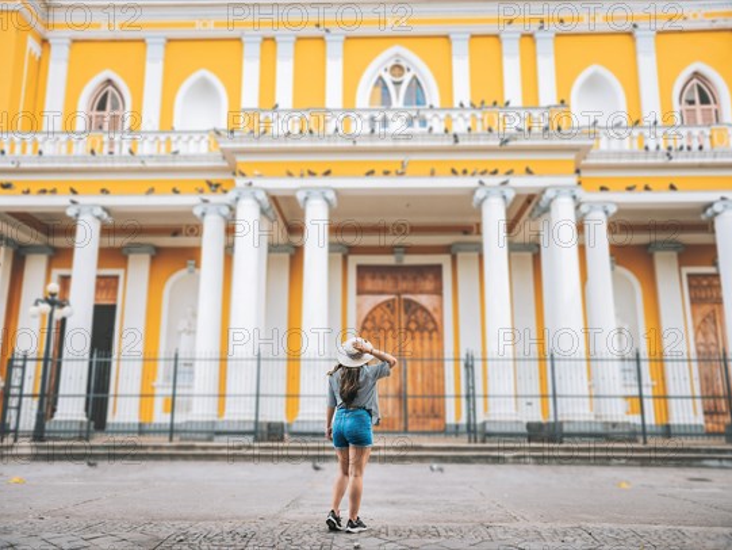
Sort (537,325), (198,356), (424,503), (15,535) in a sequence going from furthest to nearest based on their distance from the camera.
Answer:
(537,325)
(198,356)
(424,503)
(15,535)

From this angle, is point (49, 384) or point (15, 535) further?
point (49, 384)

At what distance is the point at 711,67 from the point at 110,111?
631 inches

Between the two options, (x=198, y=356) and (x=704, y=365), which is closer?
(x=198, y=356)

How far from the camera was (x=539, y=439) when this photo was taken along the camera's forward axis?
1290 cm

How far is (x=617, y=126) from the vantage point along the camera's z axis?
15.3 meters

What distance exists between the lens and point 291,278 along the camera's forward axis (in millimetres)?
17515

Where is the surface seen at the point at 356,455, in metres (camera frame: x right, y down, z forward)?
(-0.07, 1.35, 5.05)

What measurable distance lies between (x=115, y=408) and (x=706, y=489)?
13.5 metres

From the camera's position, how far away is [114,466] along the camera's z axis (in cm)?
1069

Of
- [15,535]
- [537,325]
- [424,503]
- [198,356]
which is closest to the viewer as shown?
[15,535]

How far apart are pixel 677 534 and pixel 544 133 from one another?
33.1 ft

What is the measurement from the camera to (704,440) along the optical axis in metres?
14.9

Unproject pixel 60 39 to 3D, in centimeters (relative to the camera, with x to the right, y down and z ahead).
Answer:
(-838, -643, 1850)

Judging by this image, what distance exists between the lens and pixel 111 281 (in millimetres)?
18142

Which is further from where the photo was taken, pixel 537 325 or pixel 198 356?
pixel 537 325

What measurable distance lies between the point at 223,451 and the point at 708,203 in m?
11.5

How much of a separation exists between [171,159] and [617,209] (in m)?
10.1

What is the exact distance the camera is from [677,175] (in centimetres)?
1507

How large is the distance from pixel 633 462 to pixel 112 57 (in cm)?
1627

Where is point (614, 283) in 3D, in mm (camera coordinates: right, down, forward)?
(6554, 232, 17919)

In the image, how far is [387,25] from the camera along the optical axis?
1838 cm

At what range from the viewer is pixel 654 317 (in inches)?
694
